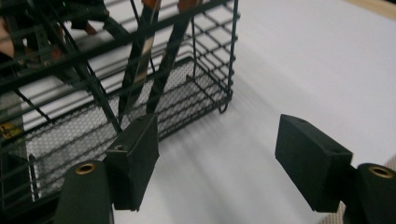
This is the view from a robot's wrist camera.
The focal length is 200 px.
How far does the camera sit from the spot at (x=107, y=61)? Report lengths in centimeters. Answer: 30 centimeters
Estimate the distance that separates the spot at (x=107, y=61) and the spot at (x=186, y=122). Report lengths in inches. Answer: 7 inches
